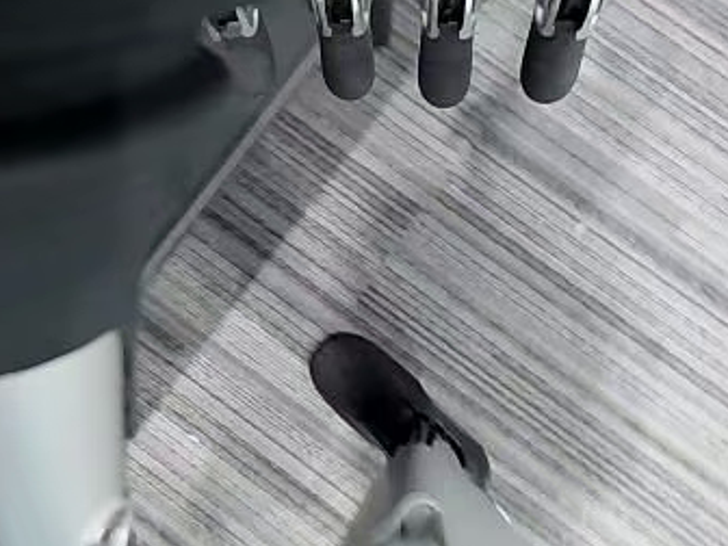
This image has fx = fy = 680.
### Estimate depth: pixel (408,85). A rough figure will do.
23 in

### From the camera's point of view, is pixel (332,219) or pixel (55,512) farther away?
Pixel (332,219)

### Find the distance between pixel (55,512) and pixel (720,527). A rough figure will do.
23 in

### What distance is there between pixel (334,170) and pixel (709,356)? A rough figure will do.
14 in

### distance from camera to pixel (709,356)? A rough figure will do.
22 in

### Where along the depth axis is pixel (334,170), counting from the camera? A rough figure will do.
23 in

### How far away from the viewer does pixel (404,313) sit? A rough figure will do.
22 in

